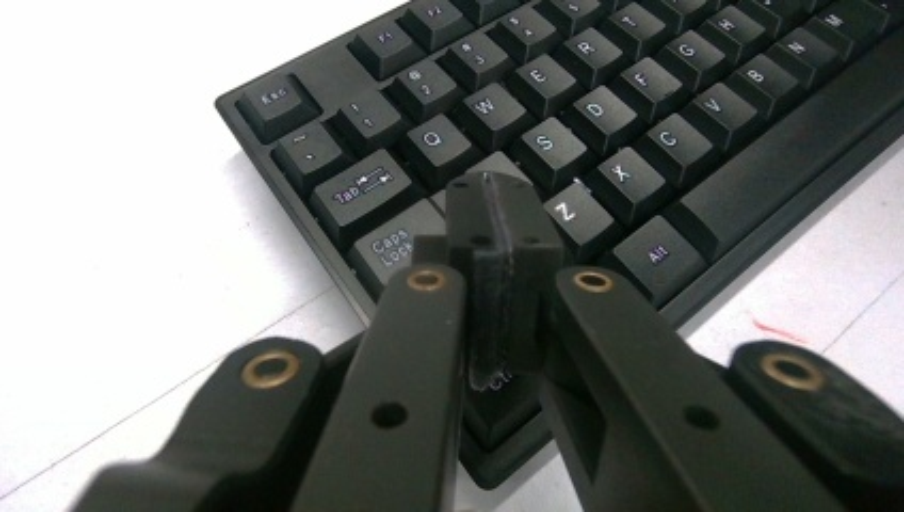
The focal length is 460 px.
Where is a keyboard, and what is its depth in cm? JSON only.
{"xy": [685, 116], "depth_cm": 12.9}
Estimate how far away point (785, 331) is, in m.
0.120
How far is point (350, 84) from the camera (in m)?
0.135
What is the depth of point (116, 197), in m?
0.139
